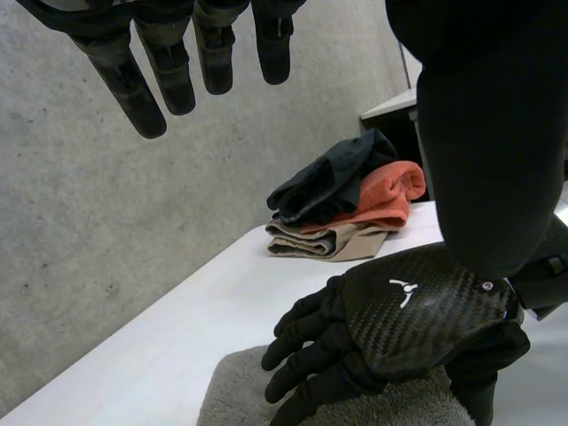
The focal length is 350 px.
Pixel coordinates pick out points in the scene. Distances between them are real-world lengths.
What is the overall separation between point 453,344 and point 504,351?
1.58 inches

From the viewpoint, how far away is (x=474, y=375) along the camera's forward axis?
0.200m

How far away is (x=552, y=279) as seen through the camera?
187mm

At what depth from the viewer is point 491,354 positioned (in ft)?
0.625

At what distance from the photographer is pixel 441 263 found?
8.36 inches

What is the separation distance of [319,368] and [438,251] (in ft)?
0.350

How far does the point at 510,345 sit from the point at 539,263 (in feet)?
0.159

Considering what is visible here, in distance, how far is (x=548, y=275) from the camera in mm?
189

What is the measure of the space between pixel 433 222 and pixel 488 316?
0.463 m

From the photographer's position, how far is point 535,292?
0.631 feet

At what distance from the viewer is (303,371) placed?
22.5 cm

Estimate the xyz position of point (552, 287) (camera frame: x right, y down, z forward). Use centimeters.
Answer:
(14.6, 3.9, 18.8)

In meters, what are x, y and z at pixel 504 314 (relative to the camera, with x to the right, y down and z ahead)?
(0.113, 0.051, 0.178)

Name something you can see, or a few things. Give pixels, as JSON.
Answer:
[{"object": "fleece", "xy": [235, 390]}]

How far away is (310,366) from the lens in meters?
0.222
